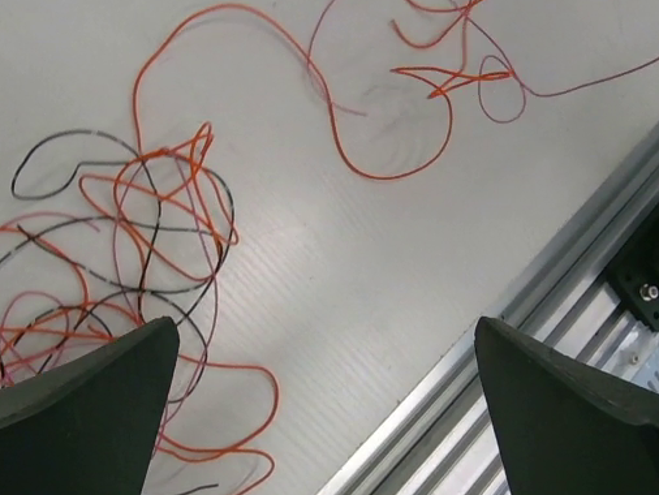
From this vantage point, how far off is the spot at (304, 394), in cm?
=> Around 32.1 cm.
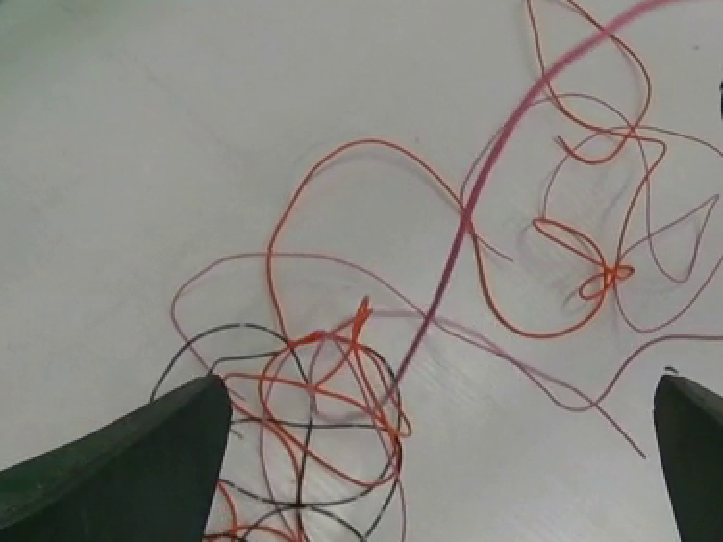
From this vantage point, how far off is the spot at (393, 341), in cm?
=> Around 39.3 cm.
